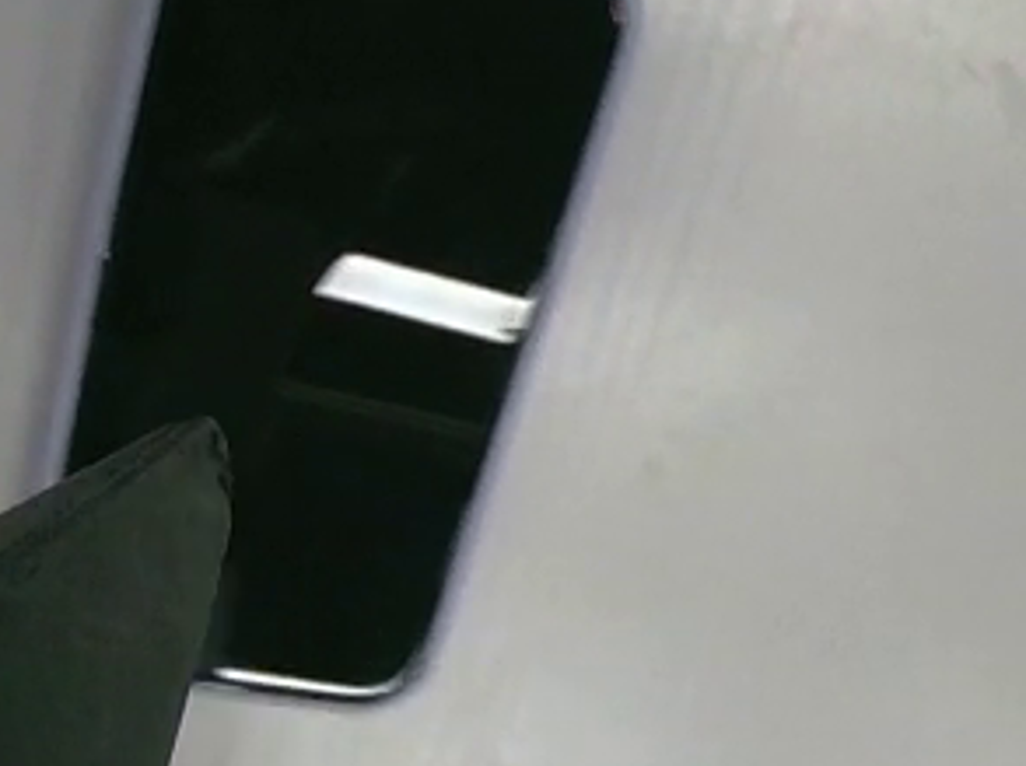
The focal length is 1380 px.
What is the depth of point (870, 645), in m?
0.297
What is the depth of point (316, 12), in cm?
21.4
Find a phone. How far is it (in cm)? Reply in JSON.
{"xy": [379, 54], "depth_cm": 21.9}
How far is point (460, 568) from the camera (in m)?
0.265
